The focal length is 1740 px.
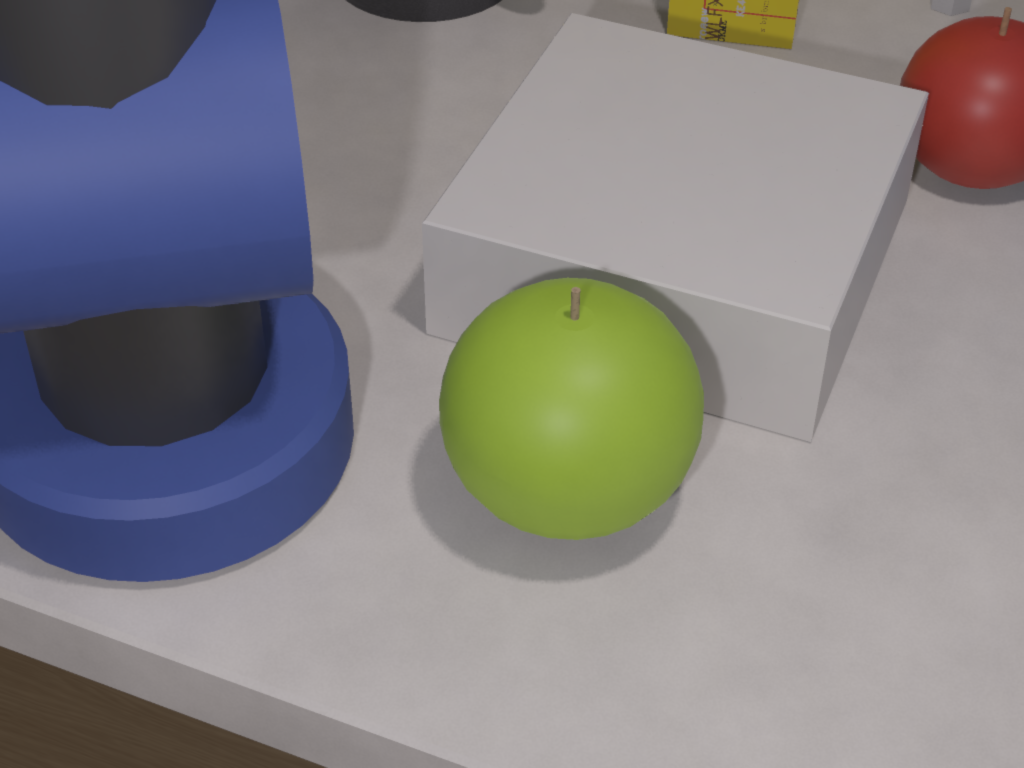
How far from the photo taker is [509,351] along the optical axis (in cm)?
48.6

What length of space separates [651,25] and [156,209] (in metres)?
0.344

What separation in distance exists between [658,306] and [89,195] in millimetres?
187

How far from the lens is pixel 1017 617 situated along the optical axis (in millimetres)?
504

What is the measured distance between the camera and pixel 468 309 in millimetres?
574

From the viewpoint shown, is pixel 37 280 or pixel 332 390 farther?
pixel 332 390

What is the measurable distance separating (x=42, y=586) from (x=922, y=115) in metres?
0.335

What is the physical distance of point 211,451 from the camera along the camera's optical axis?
0.502m

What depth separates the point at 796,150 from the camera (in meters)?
0.584

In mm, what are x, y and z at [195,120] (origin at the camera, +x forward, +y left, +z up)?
(432, 78, 65)

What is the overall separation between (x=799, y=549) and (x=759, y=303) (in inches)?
2.95

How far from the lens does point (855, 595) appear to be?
1.673 feet

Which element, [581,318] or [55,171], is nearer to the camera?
[55,171]

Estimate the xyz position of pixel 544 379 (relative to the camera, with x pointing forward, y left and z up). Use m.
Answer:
(0.479, -0.009, 0.001)

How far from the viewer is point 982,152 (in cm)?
61.6

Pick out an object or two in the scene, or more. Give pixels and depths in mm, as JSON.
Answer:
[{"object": "box", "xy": [688, 204], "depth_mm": 562}]

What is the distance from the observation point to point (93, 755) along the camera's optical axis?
1484 millimetres

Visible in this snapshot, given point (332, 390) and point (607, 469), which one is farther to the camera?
point (332, 390)
